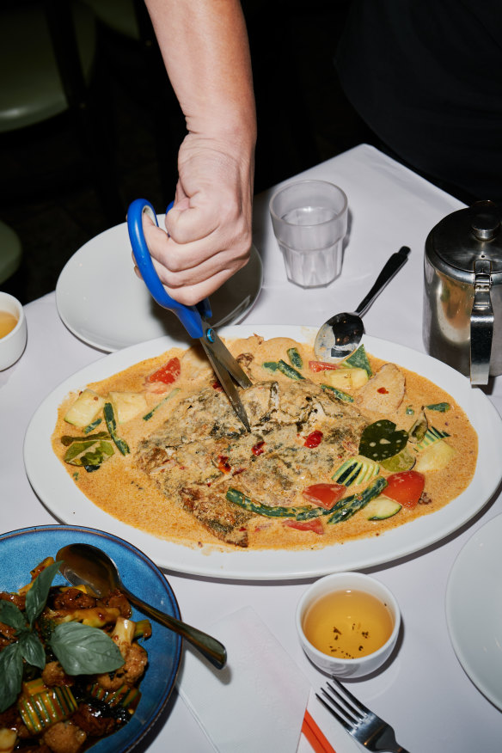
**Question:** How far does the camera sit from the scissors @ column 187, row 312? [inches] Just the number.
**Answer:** 36.1

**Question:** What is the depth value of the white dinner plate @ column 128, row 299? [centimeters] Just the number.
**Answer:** 107.6

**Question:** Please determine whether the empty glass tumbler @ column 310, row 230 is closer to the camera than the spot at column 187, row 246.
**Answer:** no

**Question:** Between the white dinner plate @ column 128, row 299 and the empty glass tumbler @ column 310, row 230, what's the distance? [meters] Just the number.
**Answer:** 0.188

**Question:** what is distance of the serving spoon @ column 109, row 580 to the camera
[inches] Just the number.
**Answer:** 31.6

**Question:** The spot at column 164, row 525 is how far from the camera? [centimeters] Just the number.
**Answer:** 86.2

